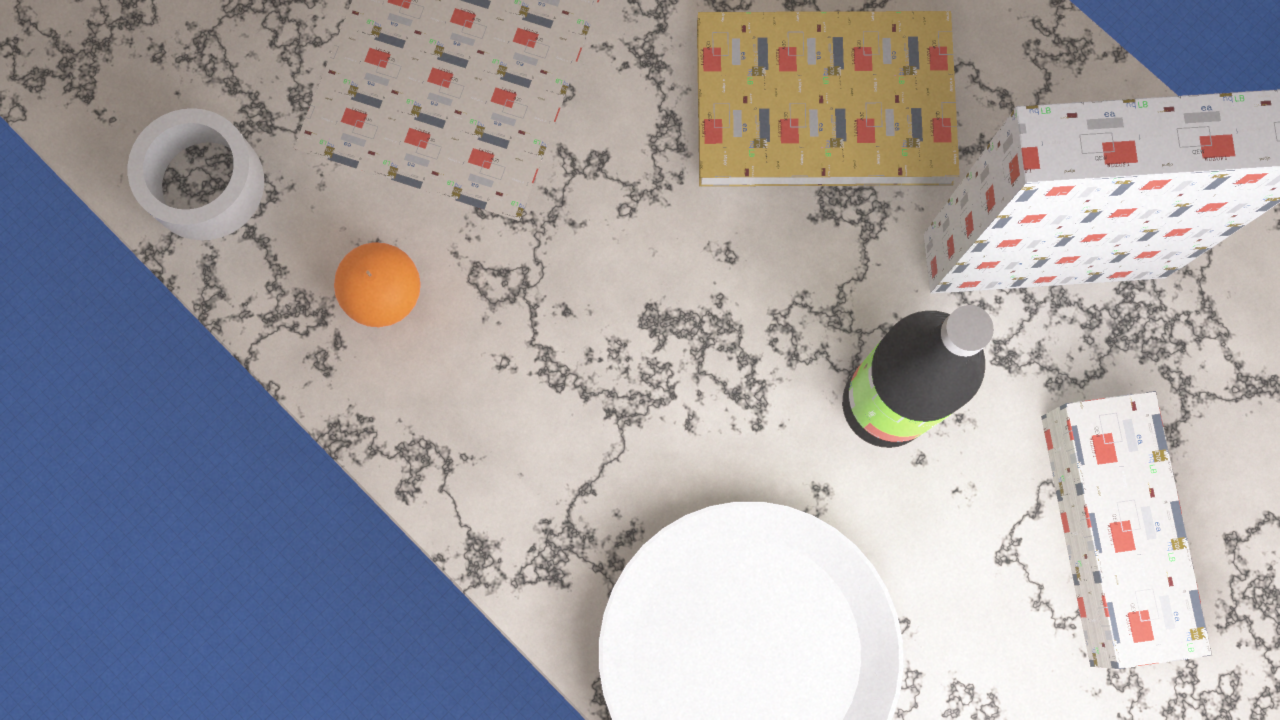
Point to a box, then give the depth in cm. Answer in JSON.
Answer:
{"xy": [1125, 532], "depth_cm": 109.3}

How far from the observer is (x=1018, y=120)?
0.913 m

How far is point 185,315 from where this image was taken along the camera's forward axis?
1917 mm

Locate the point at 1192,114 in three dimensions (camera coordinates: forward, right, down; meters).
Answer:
(0.913, 0.361, -0.161)

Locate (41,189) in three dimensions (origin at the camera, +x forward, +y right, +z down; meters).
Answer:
(1.950, -0.836, -0.238)

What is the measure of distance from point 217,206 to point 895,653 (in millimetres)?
663

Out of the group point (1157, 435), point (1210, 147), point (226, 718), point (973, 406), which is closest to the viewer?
point (1210, 147)

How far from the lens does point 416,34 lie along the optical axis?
4.083 ft

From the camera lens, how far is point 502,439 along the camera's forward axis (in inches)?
46.30

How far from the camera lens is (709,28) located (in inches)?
48.03

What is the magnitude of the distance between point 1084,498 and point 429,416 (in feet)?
1.762

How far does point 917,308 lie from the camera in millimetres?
1198

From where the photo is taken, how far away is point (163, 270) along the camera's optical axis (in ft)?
3.948

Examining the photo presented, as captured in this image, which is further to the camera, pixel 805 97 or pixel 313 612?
pixel 313 612

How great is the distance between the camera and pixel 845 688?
1.134m

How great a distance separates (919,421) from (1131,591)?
228mm

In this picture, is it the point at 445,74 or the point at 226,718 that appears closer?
the point at 445,74

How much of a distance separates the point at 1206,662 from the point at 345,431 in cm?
73.7
